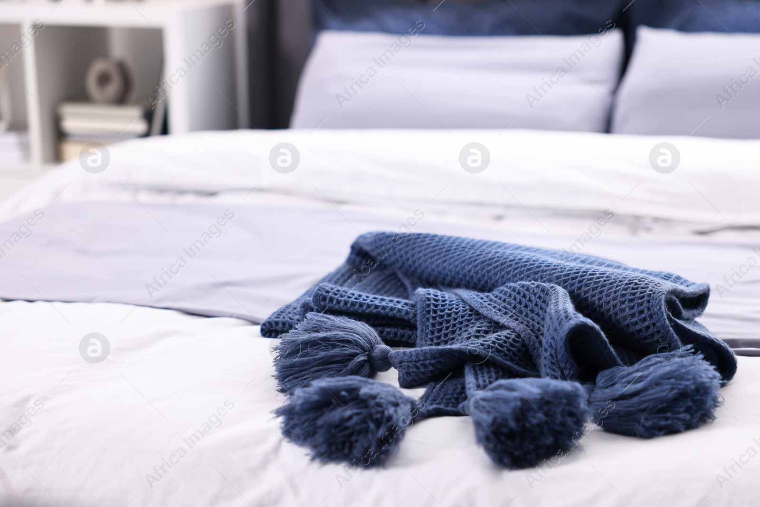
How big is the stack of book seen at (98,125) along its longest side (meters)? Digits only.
0.23
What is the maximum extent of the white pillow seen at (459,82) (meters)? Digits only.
0.67
